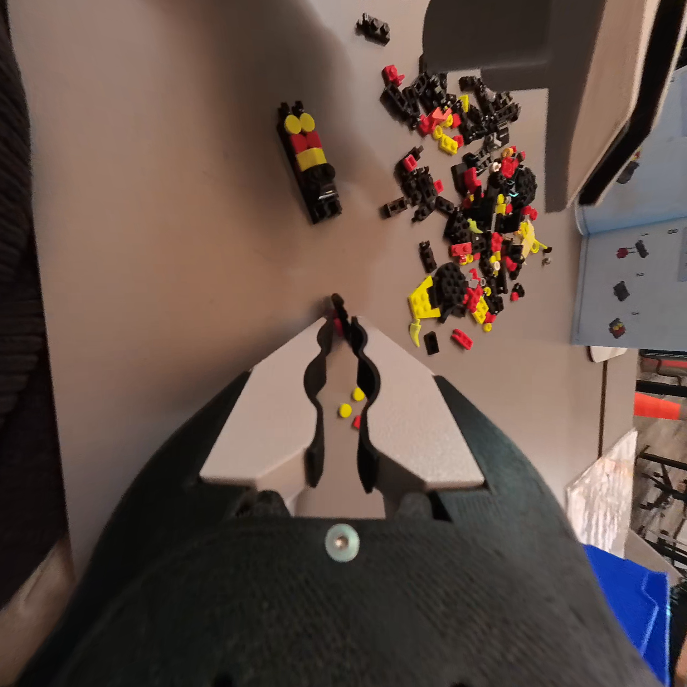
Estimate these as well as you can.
Input: Point <54, 148> closer than point <485, 468>?
A: Yes
B: No
Output: B
Input: From point <485, 468>, how far is point <366, 62>?
A: 22.0 centimeters
B: 10.1 centimeters
Output: A
Input: For this image, determine the depth of point <366, 62>.
A: 25.6 centimeters
B: 16.9 centimeters
Output: B
Input: Point <51, 383> or point <362, 499>: which one is nearer the camera?
A: point <362, 499>
B: point <51, 383>
Output: B
Input: So how far away from us is point <230, 337> in this picture?
A: 59.4 centimeters
B: 123.3 centimeters
C: 13.8 centimeters
D: 28.6 centimeters
Output: C
Input: For the log: distance between point <54, 148> and point <362, 499>?
A: 22.3 centimeters
B: 44.1 centimeters
C: 5.7 centimeters
D: 11.3 centimeters
Output: A
